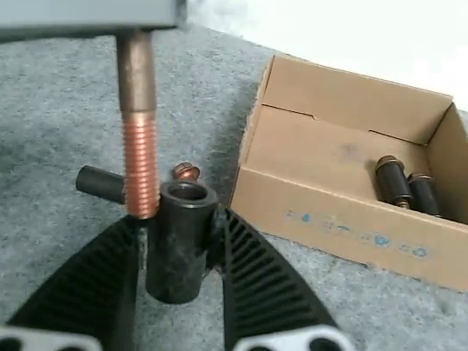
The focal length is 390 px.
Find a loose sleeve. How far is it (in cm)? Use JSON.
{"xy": [101, 182], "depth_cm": 25.4}
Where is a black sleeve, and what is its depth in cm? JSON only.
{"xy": [177, 268], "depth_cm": 11.6}
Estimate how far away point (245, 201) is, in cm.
23.6
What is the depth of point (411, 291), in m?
0.23
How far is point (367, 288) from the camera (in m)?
0.23
